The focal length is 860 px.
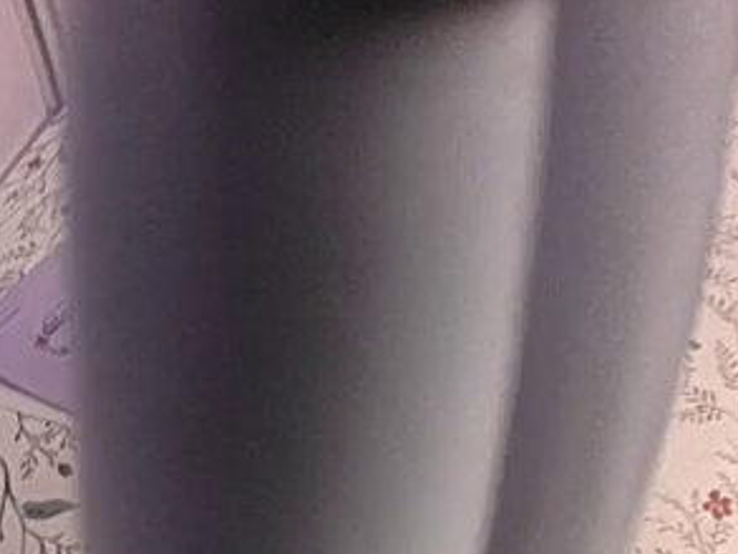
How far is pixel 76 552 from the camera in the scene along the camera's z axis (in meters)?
0.337

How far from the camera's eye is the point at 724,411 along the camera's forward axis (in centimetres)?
38.0

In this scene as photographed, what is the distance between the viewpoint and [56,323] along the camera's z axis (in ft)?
1.524

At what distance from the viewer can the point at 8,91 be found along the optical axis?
2.233 ft

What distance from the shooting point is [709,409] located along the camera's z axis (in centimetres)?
38.2

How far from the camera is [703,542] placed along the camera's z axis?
32.3 centimetres
